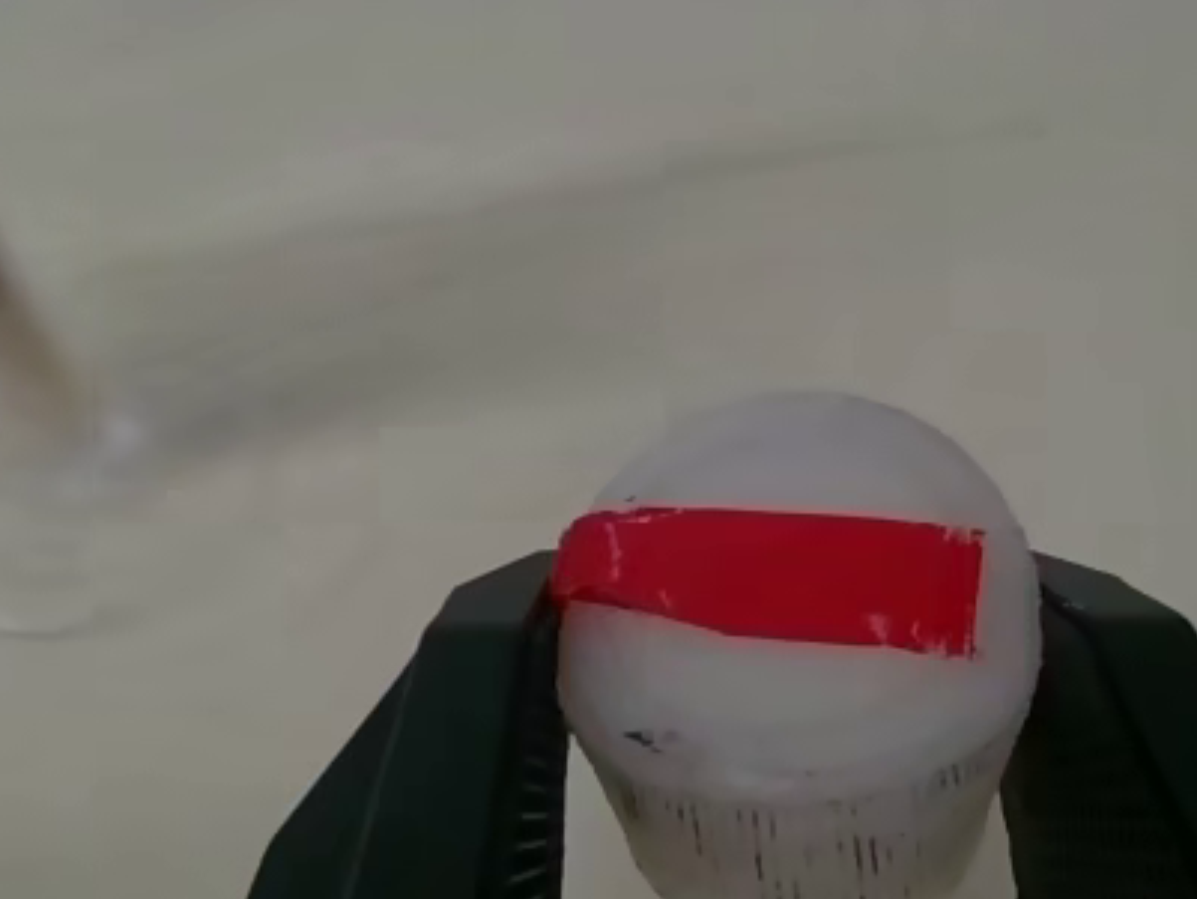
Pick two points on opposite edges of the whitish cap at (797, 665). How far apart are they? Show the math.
Actual size ≈ 3.1 cm
Endpoints: (558, 679), (1041, 652)
Size in pixels = √((1041 - 558)² + (679 - 652)²) = 484 px
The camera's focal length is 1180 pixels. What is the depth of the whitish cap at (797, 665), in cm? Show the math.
Depth = focal length · actual size / size in pixels = 1180 · 3.1 / 484 = 7.6 cm
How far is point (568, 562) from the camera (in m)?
0.081
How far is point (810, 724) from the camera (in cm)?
7.1
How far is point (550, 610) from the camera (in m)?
0.082
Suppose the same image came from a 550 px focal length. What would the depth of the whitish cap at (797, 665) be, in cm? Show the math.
Depth = focal length · actual size / size in pixels = 550 · 3.1 / 484 = 3.5 cm
